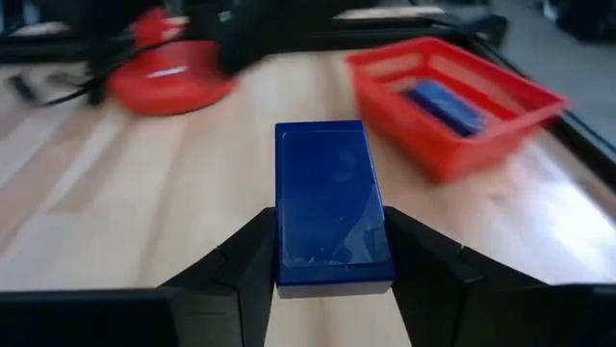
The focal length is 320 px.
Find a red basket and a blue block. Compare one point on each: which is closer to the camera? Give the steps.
Red basket: pixel (516, 105), depth ≈ 26.5 cm
Blue block: pixel (334, 258), depth ≈ 8.8 cm
Compare the depths: 8.8 < 26.5
Closer to the camera: blue block
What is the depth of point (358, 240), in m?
0.091
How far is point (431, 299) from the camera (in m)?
0.071
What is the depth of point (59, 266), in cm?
20.5
